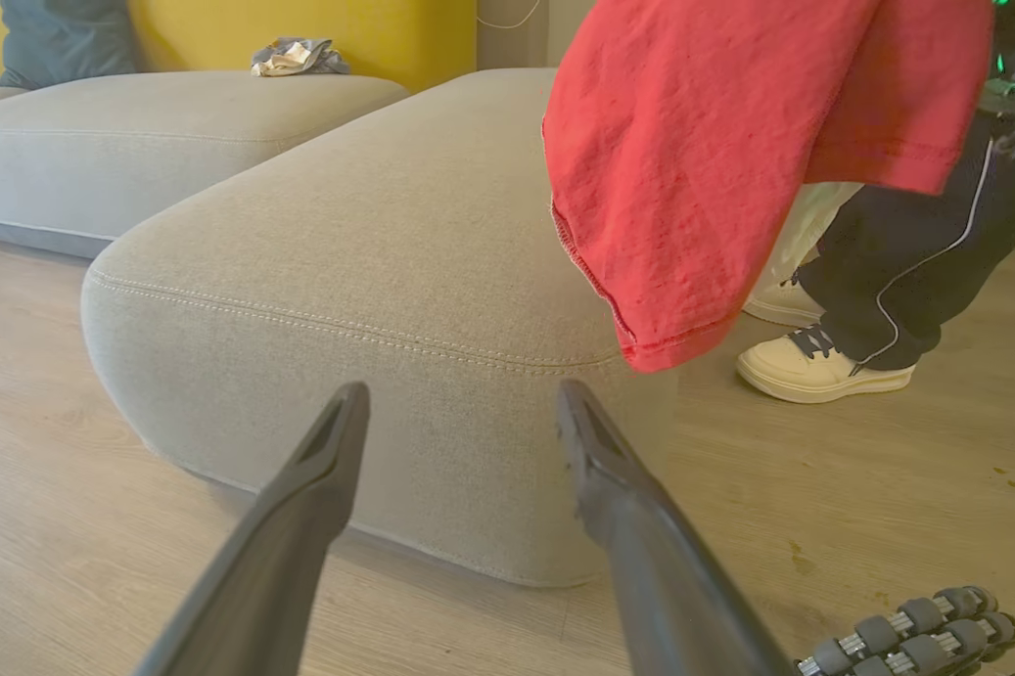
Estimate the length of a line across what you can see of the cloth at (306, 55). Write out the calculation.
True span ≈ 19.3 cm
Edge pixels: (253, 58), (339, 54)
Span in the image = √((339 - 253)² + (58 - 54)²) = 86 px
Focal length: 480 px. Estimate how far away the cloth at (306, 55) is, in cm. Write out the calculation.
Depth = focal length · true span / span in the image = 480 · 19.3 / 86 = 107.7 cm
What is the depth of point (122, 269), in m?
0.428
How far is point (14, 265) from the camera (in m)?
1.156
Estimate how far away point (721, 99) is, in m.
0.209
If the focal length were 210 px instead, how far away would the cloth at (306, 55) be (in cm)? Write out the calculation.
Depth = focal length · true span / span in the image = 210 · 19.3 / 86 = 47.1 cm
